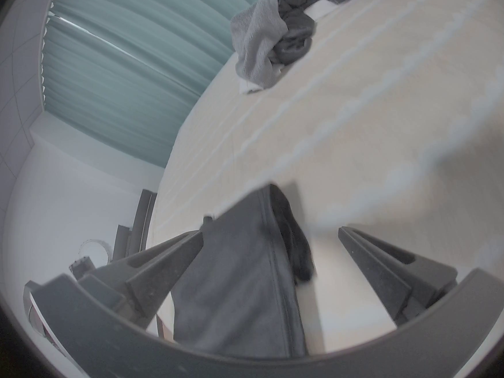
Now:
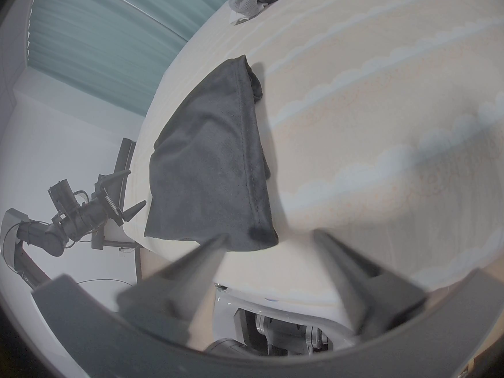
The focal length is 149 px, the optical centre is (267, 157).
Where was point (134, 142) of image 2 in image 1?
[154, 194]
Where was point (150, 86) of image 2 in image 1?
[167, 139]
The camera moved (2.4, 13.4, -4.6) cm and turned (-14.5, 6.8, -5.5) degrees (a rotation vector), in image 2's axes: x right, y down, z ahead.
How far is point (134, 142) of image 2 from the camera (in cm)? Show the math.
Same point in image 1: (154, 194)
Lens distortion: too large to triangulate
Depth by eye ≈ 184.8 cm
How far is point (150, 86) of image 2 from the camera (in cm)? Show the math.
Same point in image 1: (167, 139)
Lens distortion: too large to triangulate
Depth by eye ≈ 155.3 cm
